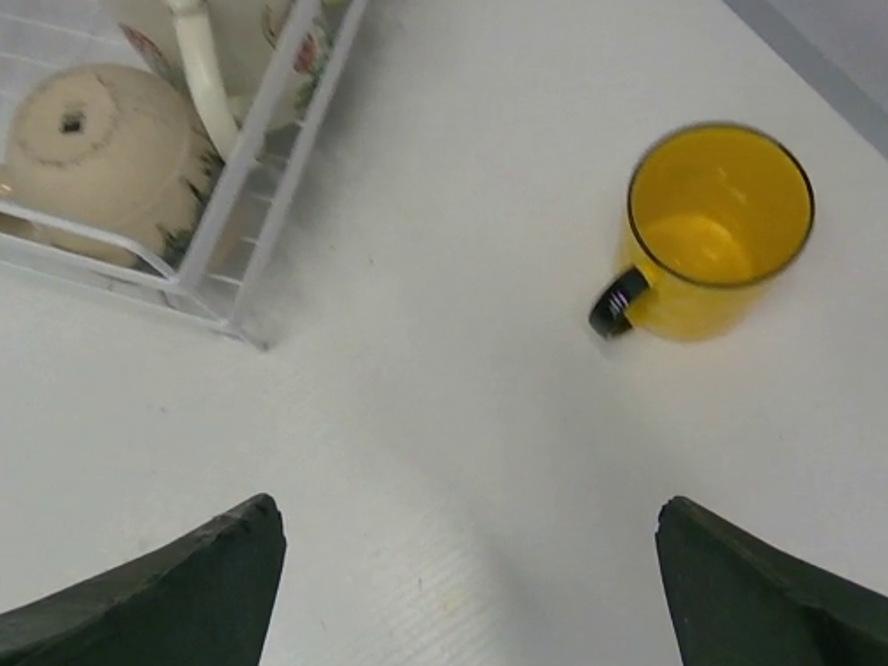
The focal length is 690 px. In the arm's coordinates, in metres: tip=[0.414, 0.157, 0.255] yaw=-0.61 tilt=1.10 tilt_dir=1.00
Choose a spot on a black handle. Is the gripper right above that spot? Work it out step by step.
Black handle: pixel (609, 322)
Where the gripper would land: (508, 553)
Gap right in the picture ~ 0.054 m
Gap up in the picture ~ 0.111 m
Picture right, in the arm's axes = (cos(yaw), sin(yaw)) = (cos(-0.61), sin(-0.61)) = (0.820, -0.573)
Picture up, in the arm's axes = (-sin(yaw), cos(yaw)) = (0.573, 0.820)
Move = gap right * picture right + gap up * picture up = 0.054 * (0.820, -0.573) + 0.111 * (0.573, 0.820) = (0.108, 0.060) m
Target = tip + move = (0.414, 0.157) + (0.108, 0.060) = (0.522, 0.217) m
Length of the move = sqrt(0.108**2 + 0.060**2) = 0.124 m
Lined up (within 0.02 m)? 0.124 >= 0.02, so no
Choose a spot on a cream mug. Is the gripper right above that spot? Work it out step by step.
Cream mug: pixel (108, 151)
Where the gripper would land: (508, 553)
Gap right in the picture ~ -0.173 m
Gap up in the picture ~ 0.172 m
Picture right, in the arm's axes = (cos(yaw), sin(yaw)) = (cos(-0.61), sin(-0.61)) = (0.820, -0.573)
Picture up, in the arm's axes = (-sin(yaw), cos(yaw)) = (0.573, 0.820)
Move = gap right * picture right + gap up * picture up = -0.173 * (0.820, -0.573) + 0.172 * (0.573, 0.820) = (-0.043, 0.240) m
Target = tip + move = (0.414, 0.157) + (-0.043, 0.240) = (0.371, 0.397) m
Length of the move = sqrt((-0.043)**2 + 0.240**2) = 0.244 m
Lined up (within 0.02 m)? 0.244 >= 0.02, so no
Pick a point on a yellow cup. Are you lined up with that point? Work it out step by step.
Yellow cup: pixel (719, 198)
Where the gripper would land: (508, 553)
Gap right in the picture ~ 0.123 m
Gap up in the picture ~ 0.194 m
Picture right, in the arm's axes = (cos(yaw), sin(yaw)) = (cos(-0.61), sin(-0.61)) = (0.820, -0.573)
Picture up, in the arm's axes = (-sin(yaw), cos(yaw)) = (0.573, 0.820)
Move = gap right * picture right + gap up * picture up = 0.123 * (0.820, -0.573) + 0.194 * (0.573, 0.820) = (0.212, 0.089) m
Target = tip + move = (0.414, 0.157) + (0.212, 0.089) = (0.626, 0.246) m
Length of the move = sqrt(0.212**2 + 0.089**2) = 0.230 m
Lined up (within 0.02 m)? 0.230 >= 0.02, so no
